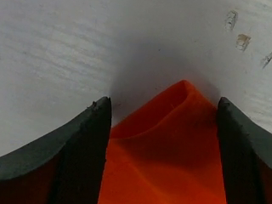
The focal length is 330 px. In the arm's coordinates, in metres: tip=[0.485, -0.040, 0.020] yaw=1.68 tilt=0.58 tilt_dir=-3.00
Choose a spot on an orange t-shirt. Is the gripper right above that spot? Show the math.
Orange t-shirt: pixel (164, 183)
Where the gripper would land: (160, 120)
Offset right in the picture ≈ 0.001 m
Offset up in the picture ≈ -0.032 m
Picture right, in the arm's axes = (cos(yaw), sin(yaw)) = (cos(1.68), sin(1.68)) = (-0.109, 0.994)
Picture up, in the arm's axes = (-sin(yaw), cos(yaw)) = (-0.994, -0.109)
Move = offset right · picture right + offset up · picture up = 0.001 · (-0.109, 0.994) + (-0.032) · (-0.994, -0.109) = (0.032, 0.004) m
Target = tip + move = (0.485, -0.040) + (0.032, 0.004) = (0.517, -0.036) m
Distance to move = √(0.032² + 0.004²) = 0.032 m
Lined up (within 0.02 m)? 0.032 ≥ 0.02, so no
